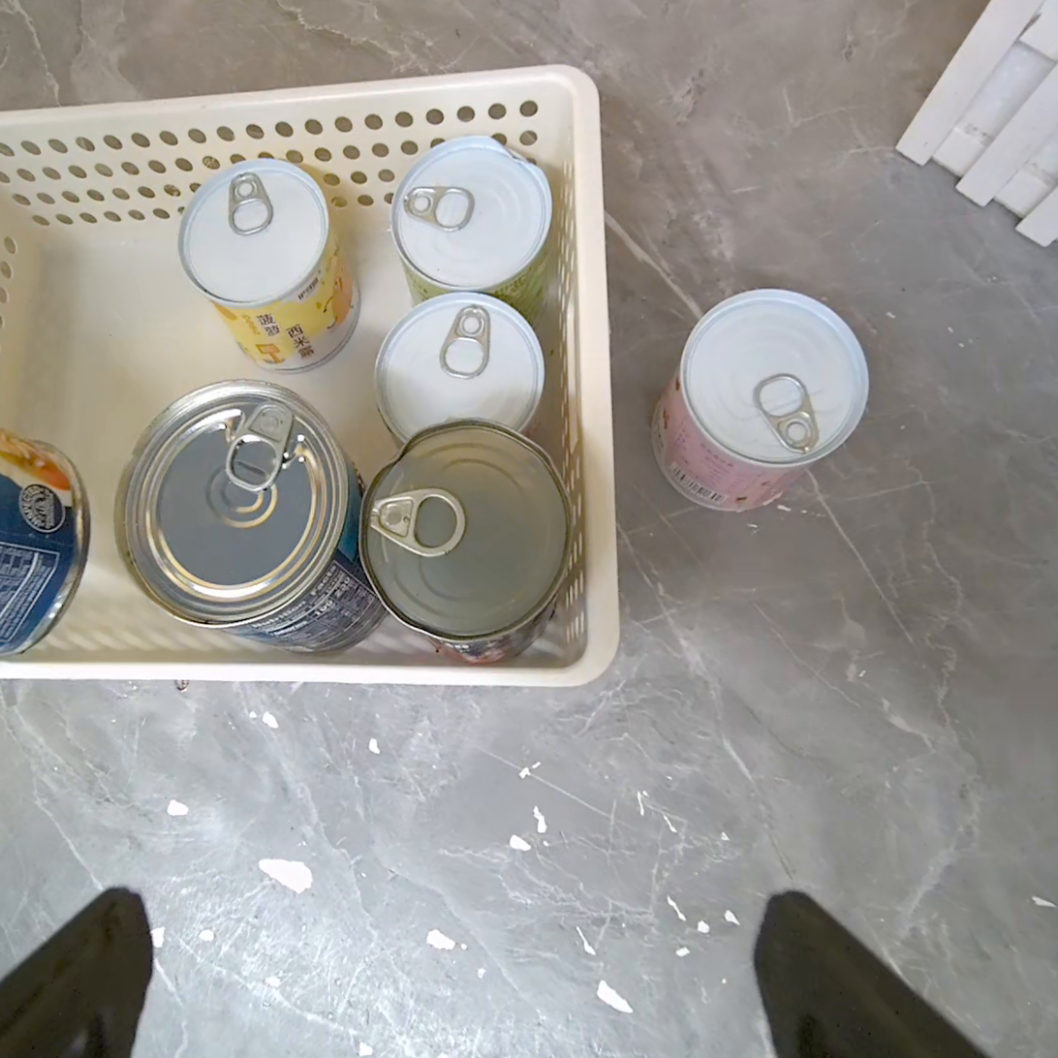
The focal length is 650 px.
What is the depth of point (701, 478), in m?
0.302
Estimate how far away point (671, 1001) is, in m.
0.283
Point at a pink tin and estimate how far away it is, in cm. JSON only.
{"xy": [760, 389], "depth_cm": 27.4}
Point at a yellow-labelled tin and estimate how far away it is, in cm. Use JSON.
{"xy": [273, 268], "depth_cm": 31.2}
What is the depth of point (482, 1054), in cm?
28.7
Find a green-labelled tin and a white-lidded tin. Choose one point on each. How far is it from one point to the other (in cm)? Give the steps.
Green-labelled tin: pixel (473, 219), depth ≈ 30.6 cm
White-lidded tin: pixel (460, 364), depth ≈ 29.1 cm
Offset in the image plane ≈ 6.8 cm
Depth offset = 30.6 - 29.1 = 1.5 cm
Total distance = √(offset in the image plane² + depth offset²) = √(6.8² + 1.5²) = 7.0 cm
